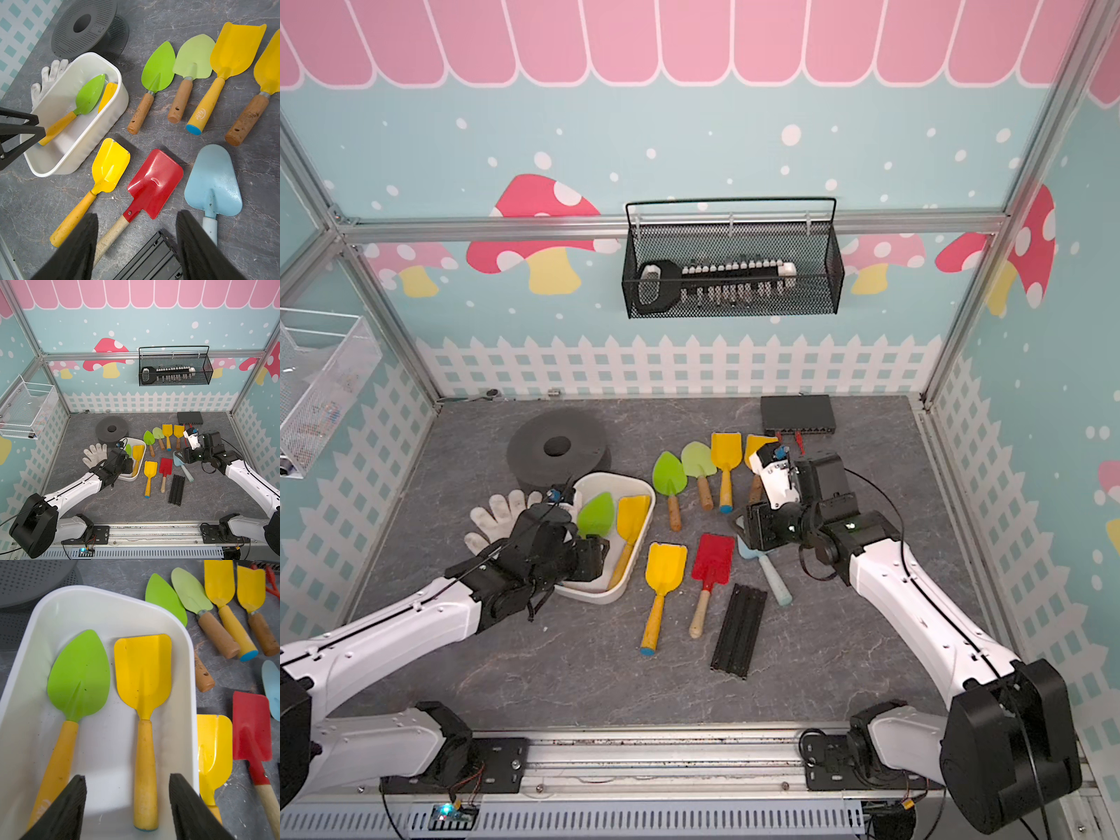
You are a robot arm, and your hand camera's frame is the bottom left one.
- Tell me the along-axis distance from the gripper's tips to the white box near column 92, row 601.
- 128 mm
- The yellow shovel near column 142, row 673: how far in front of the fingers, along the direction the hand points?
- 131 mm
- How far sideways, vertically and forward or back is the green shovel near column 80, row 676 from the tool tip?
- left: 54 mm, up: 23 mm, forward: 115 mm
- Estimate the left/right move needed to align the gripper with the white box near column 92, row 601.
- left: 35 mm
